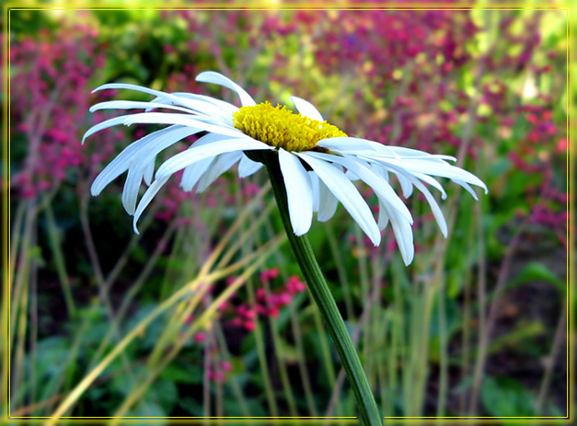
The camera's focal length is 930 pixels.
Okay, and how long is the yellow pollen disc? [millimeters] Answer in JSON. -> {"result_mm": 24}
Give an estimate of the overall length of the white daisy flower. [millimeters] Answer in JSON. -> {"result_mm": 79}
